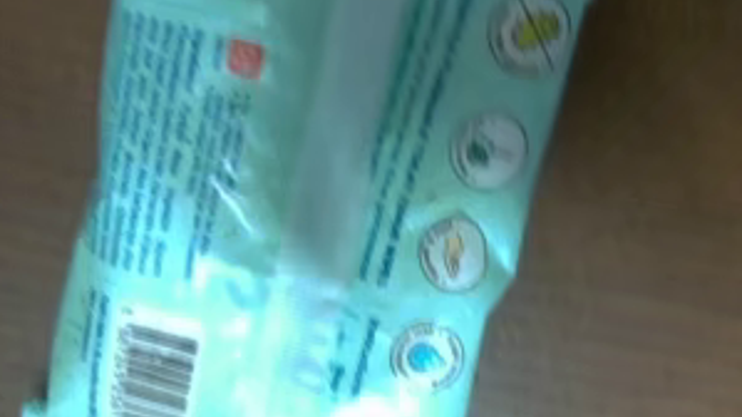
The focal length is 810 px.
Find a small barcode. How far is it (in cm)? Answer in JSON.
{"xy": [155, 373], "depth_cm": 14.1}
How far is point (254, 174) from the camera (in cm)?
13.1
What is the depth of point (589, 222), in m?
0.161
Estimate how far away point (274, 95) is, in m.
0.127
